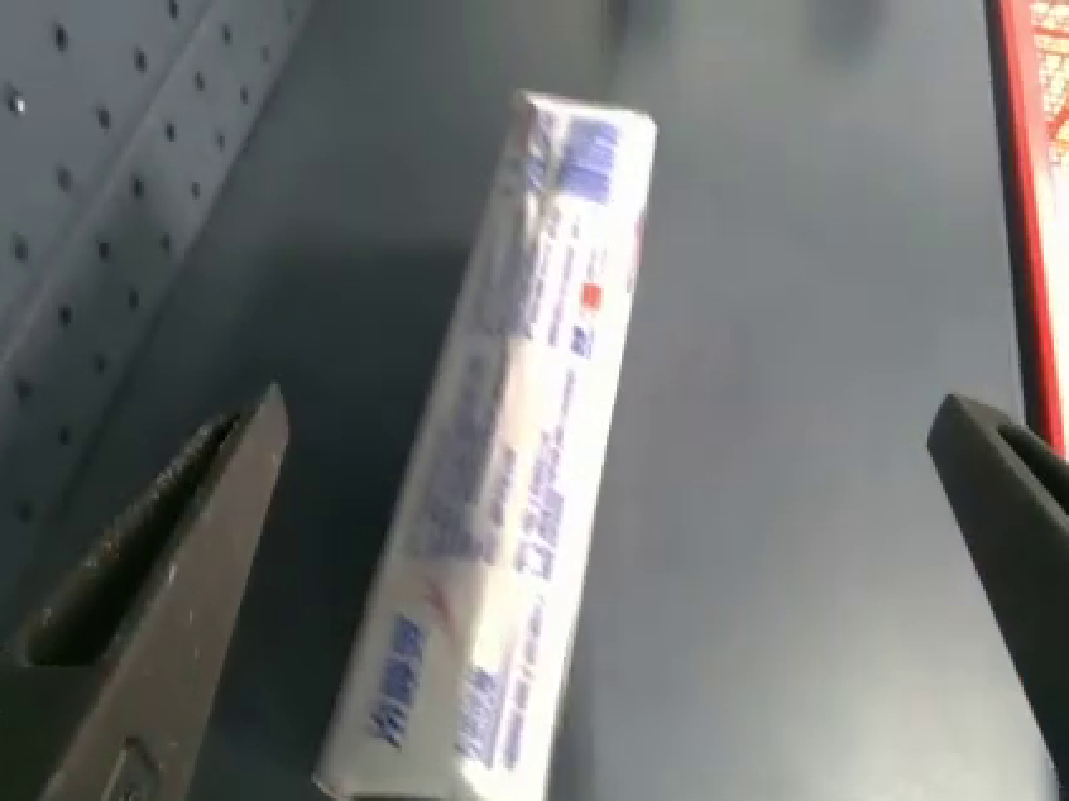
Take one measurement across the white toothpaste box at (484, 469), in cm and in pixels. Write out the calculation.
Real span ≈ 4.2 cm
Edge pixels: (412, 457), (596, 489)
Apparent span = √((596 - 412)² + (489 - 457)²) = 187 px
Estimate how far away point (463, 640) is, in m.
0.162
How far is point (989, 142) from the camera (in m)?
0.323
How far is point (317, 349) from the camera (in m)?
0.266
